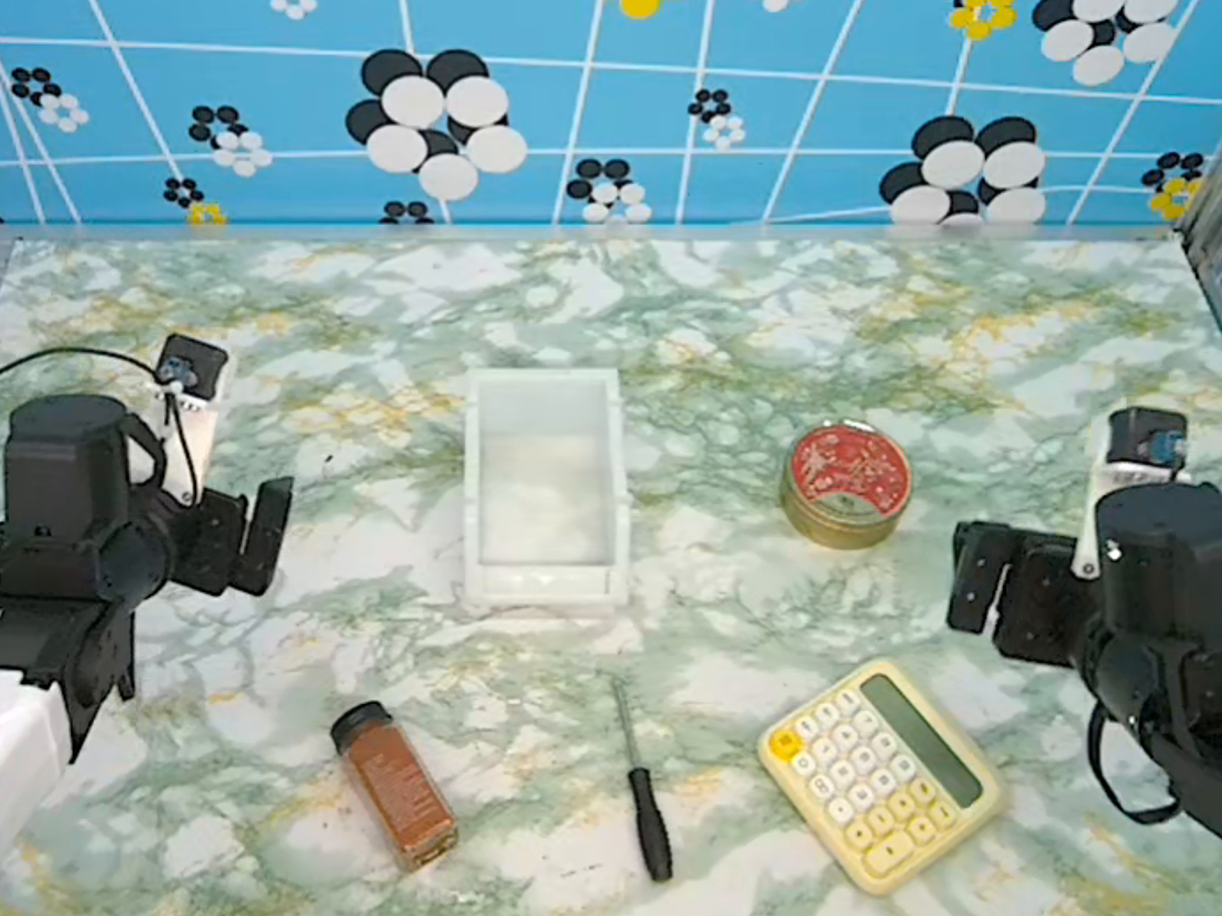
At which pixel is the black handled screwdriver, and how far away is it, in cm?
(655, 844), 85.6 cm
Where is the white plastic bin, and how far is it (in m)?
(543, 450), 1.069 m
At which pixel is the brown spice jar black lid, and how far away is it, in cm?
(420, 832), 84.1 cm
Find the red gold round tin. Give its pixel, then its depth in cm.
(844, 485), 100.4 cm
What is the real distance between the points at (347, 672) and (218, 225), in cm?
50.9
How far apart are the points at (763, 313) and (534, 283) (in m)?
0.207
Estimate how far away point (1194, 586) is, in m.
0.561
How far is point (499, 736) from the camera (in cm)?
91.8
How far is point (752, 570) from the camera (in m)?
1.011
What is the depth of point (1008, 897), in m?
0.847
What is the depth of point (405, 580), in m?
0.996
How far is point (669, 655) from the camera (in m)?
0.956
